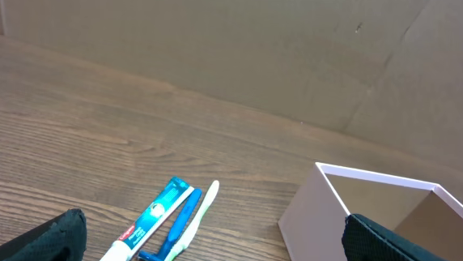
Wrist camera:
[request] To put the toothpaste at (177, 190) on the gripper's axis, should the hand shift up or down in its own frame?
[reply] down
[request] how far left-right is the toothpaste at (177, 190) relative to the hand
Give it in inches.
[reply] 1.8 inches to the left
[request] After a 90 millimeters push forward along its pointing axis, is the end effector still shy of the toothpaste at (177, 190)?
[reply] yes
